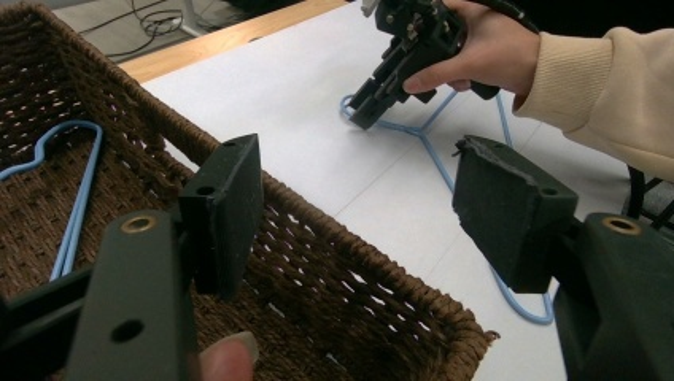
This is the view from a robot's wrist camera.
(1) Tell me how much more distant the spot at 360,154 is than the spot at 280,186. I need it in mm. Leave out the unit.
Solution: 191
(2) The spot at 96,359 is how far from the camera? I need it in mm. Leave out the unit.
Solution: 46
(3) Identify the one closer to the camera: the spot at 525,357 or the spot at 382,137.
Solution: spot at 525,357
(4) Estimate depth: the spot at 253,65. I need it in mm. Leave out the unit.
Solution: 460
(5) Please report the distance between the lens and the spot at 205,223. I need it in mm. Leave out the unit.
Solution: 77
